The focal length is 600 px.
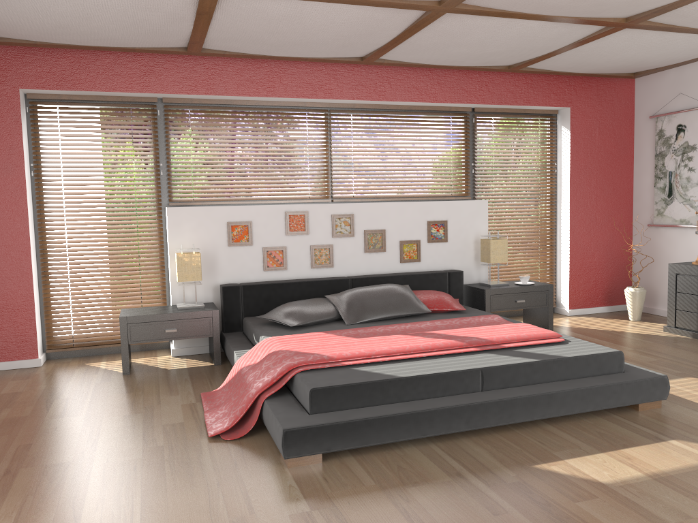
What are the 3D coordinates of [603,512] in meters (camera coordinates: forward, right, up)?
(2.25, 0.95, -0.94)

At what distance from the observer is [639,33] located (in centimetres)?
441

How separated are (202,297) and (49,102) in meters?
1.93

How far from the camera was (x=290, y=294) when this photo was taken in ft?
16.3

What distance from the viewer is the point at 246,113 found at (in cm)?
519

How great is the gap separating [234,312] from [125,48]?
2130 millimetres

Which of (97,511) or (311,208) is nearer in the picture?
(97,511)

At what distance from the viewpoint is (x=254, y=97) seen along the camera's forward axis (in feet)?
16.5

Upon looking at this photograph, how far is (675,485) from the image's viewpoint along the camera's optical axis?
245 centimetres

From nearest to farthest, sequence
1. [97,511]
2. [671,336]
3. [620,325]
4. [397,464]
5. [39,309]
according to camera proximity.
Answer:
[97,511], [397,464], [39,309], [671,336], [620,325]

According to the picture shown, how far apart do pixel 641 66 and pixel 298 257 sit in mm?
3438

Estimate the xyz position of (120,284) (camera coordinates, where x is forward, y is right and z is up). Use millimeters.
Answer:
(5037, -1900, -190)

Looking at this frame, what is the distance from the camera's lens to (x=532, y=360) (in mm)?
3267

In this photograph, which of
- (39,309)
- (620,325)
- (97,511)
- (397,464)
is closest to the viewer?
(97,511)

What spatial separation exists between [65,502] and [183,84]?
3.40m

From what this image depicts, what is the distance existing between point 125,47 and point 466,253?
3356 millimetres

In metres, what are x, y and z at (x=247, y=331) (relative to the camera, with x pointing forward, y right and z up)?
(4.64, -0.78, -0.54)

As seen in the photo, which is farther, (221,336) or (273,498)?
(221,336)

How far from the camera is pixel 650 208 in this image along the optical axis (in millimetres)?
6133

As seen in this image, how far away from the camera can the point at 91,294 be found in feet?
16.3

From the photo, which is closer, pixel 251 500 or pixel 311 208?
pixel 251 500

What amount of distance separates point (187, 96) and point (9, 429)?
9.34ft

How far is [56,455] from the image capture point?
293cm
